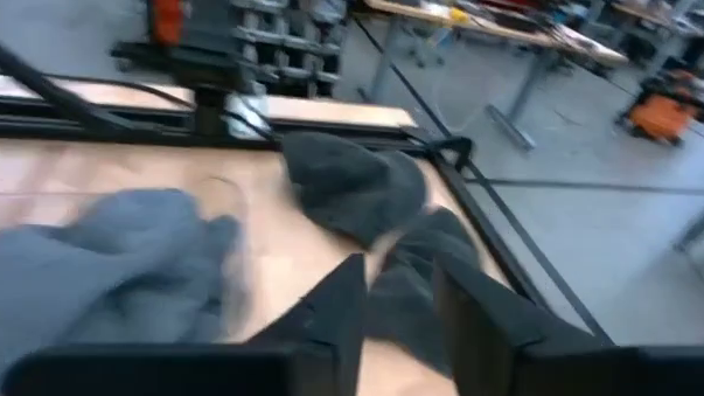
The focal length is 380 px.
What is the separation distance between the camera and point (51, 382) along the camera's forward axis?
3.5 centimetres

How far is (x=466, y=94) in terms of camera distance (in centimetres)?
332.8

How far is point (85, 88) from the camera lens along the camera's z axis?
585mm

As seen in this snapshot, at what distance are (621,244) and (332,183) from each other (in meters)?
2.29

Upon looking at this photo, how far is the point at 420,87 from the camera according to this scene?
3201 mm

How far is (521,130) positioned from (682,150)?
1.90 meters

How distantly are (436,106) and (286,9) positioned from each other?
1.45 m

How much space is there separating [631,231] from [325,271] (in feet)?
8.21

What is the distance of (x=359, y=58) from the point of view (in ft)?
10.38

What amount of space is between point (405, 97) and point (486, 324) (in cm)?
291.9

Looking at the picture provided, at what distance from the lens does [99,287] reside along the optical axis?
0.19m

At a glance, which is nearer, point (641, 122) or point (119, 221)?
point (119, 221)

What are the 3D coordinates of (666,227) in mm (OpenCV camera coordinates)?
(2042, 190, 2357)

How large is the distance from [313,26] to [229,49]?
5.437 feet

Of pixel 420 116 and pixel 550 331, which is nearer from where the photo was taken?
pixel 550 331

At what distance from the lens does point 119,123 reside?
0.51m

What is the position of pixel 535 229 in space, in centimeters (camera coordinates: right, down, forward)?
(101.1, 17.4, 203.2)

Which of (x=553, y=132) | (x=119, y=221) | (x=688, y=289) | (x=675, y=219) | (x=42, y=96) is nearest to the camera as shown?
(x=119, y=221)

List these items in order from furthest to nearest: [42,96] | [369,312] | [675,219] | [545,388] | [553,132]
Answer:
[553,132]
[675,219]
[42,96]
[369,312]
[545,388]

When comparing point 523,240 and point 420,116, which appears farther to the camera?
point 420,116

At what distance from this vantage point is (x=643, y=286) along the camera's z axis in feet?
6.11

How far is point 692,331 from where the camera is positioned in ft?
5.54

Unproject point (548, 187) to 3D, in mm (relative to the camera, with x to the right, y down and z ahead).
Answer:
(1287, -69, 2417)
